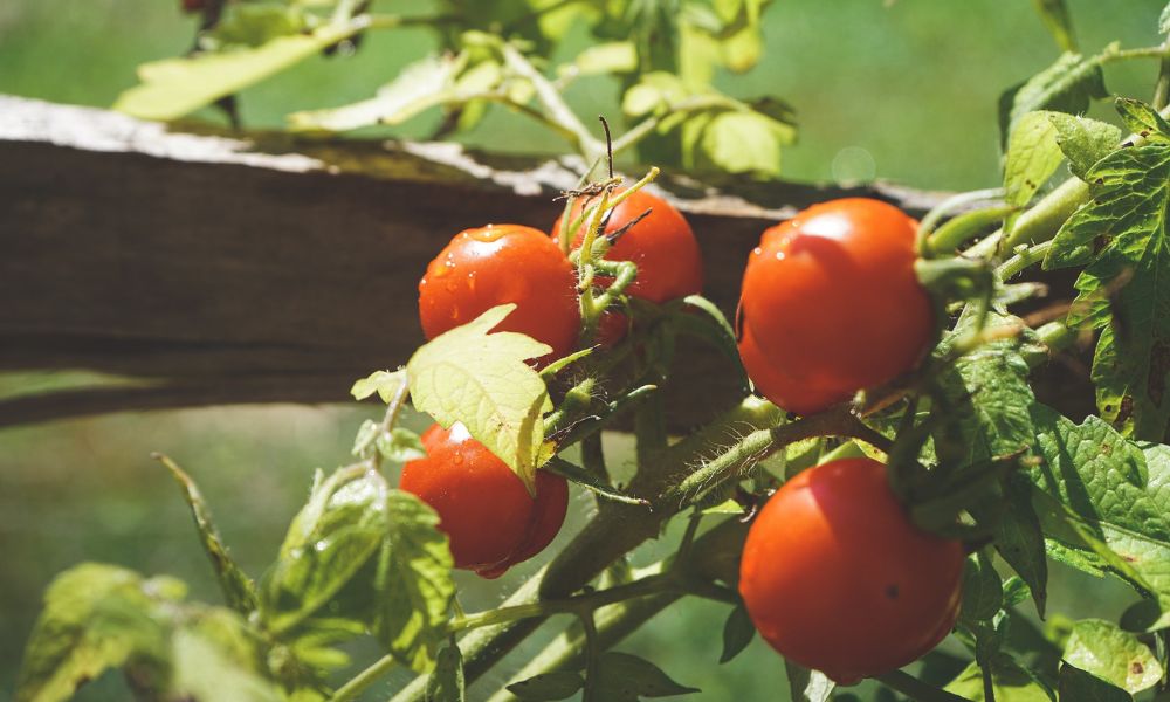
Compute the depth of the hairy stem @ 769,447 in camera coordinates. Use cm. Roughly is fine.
Close to 50 cm.

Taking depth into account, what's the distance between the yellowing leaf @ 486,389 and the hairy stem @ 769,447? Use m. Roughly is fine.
roughly 0.09 m

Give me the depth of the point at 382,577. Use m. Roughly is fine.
The point at 382,577 sits about 0.45 m away.

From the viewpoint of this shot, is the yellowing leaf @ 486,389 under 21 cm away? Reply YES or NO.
NO

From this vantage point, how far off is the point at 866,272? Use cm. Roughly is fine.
44 cm, roughly.

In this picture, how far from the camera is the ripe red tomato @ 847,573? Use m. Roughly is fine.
About 0.45 m from the camera.

